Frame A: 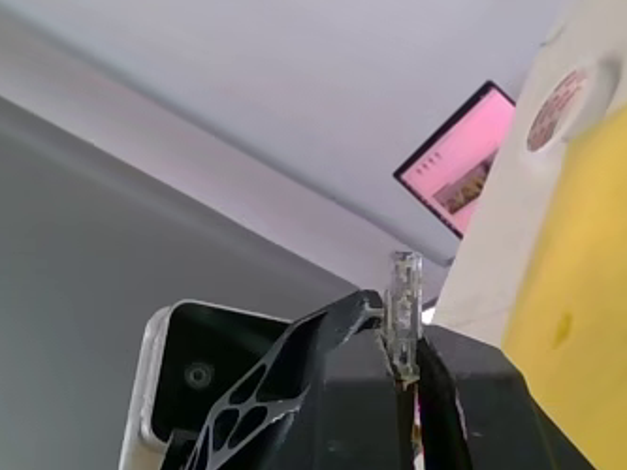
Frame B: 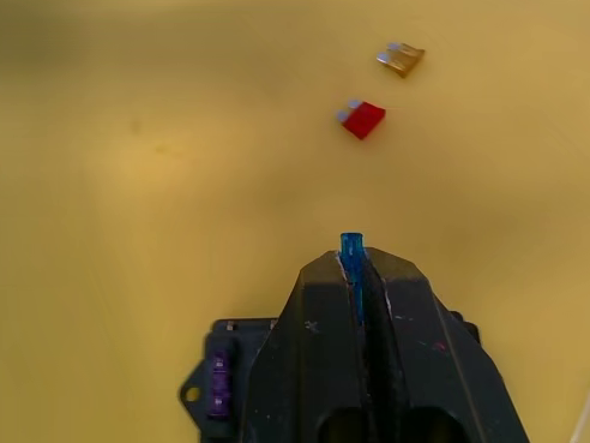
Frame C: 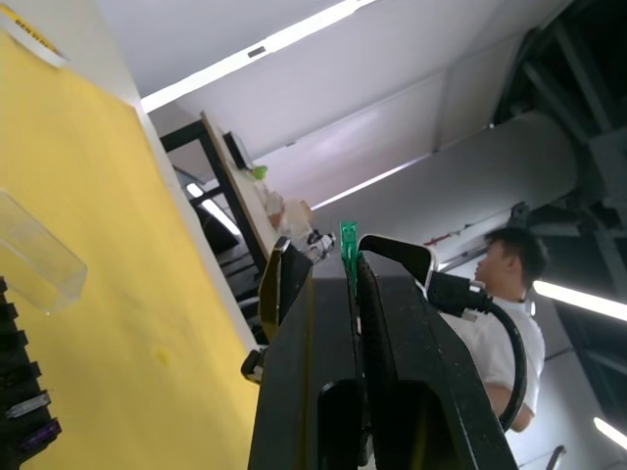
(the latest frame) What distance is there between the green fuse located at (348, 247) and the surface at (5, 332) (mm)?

156

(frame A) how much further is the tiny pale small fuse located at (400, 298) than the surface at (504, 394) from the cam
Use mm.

24

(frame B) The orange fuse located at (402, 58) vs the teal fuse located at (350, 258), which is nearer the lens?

teal fuse

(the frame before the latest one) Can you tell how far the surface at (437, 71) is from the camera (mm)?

244

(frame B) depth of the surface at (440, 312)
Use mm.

70

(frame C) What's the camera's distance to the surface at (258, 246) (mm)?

1133

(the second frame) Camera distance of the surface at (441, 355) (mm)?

64

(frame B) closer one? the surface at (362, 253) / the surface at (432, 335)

surface at (432, 335)

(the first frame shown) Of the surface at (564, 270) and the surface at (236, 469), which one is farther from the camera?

surface at (564, 270)

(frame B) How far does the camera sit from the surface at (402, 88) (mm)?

238

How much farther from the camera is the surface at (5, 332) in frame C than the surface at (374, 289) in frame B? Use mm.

79

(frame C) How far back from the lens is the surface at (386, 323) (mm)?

67

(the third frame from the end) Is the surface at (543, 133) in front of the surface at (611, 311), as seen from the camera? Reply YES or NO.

NO

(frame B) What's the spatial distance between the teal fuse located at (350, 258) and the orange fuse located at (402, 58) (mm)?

184

